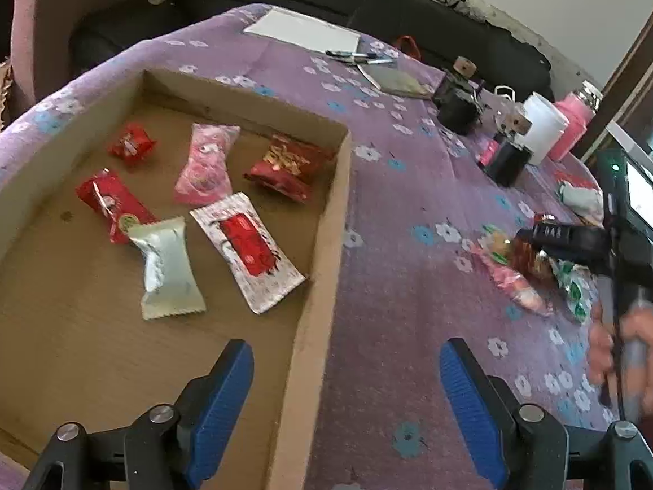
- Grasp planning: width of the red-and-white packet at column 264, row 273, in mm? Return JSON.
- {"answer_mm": 30}
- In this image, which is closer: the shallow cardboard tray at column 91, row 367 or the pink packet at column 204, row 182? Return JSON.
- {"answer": "shallow cardboard tray"}
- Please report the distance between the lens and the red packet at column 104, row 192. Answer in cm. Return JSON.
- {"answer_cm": 17.3}
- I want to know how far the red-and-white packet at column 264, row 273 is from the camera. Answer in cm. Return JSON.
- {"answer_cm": 19.6}
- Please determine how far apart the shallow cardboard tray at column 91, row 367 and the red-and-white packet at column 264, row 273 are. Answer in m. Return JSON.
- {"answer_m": 0.111}
